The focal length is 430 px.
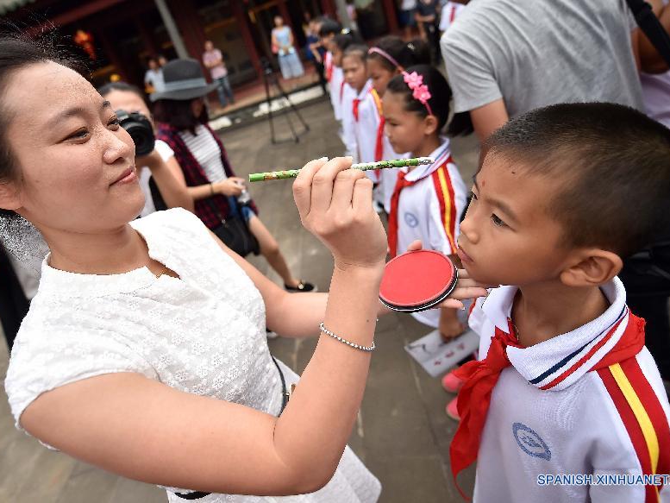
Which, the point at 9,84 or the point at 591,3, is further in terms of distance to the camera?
the point at 591,3

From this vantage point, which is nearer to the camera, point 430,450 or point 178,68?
point 430,450

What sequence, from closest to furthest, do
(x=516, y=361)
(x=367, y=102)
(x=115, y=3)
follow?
1. (x=516, y=361)
2. (x=367, y=102)
3. (x=115, y=3)

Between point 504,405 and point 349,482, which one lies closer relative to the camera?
point 504,405

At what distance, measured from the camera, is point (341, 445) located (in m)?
0.83

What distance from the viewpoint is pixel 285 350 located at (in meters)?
3.20

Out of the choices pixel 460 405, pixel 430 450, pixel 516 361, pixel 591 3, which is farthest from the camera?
pixel 430 450

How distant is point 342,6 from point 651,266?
11329mm

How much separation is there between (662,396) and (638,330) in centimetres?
15

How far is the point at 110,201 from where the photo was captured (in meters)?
0.98

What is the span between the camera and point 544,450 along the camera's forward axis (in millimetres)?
1163

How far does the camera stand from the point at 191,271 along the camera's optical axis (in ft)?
4.03

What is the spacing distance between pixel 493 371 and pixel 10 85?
136cm

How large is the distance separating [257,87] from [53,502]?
1242cm

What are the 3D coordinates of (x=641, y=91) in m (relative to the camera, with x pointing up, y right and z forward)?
(0.69, 1.32, 1.88)

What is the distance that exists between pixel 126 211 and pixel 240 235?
75.5 inches

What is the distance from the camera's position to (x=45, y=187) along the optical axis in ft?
3.01

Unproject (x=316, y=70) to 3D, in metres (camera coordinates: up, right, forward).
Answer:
(4.71, -0.50, 11.20)

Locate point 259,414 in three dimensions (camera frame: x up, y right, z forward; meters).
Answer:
(-0.33, -0.15, 0.87)

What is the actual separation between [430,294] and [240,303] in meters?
0.55

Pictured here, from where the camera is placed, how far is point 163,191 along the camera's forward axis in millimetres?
2452

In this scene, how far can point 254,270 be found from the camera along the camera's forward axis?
1.50 m

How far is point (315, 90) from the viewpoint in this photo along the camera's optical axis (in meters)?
11.0
